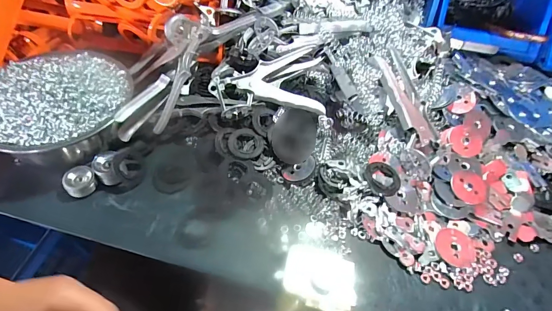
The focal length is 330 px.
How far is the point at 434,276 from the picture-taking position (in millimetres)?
372

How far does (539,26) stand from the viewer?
624mm

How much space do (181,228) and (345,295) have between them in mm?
205

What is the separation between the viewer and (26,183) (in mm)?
418

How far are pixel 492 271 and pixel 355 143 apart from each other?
222 millimetres

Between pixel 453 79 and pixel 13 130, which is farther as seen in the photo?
pixel 453 79

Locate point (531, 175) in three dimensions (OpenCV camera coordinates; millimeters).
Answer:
(348, 27, 443)

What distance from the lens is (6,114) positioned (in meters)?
0.368

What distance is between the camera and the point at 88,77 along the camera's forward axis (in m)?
0.420

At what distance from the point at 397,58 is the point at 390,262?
0.265 meters

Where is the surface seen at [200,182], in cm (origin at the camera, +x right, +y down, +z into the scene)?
(-9.9, 3.5, 42.6)

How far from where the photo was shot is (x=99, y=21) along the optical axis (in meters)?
0.560

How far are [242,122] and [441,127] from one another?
28.6cm

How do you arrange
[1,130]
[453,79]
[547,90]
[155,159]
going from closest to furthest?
[1,130] < [155,159] < [453,79] < [547,90]

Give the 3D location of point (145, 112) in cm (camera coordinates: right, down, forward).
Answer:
(-18.2, -6.1, 45.5)

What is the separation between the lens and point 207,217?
0.401m

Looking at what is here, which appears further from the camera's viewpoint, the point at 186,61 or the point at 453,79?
the point at 453,79

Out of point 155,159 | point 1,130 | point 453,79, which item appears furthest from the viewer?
point 453,79

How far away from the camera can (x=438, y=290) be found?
0.365 meters

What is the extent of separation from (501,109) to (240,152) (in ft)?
1.328

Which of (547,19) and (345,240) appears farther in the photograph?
(547,19)

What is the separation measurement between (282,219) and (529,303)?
29.1 cm

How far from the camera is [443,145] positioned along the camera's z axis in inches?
17.17
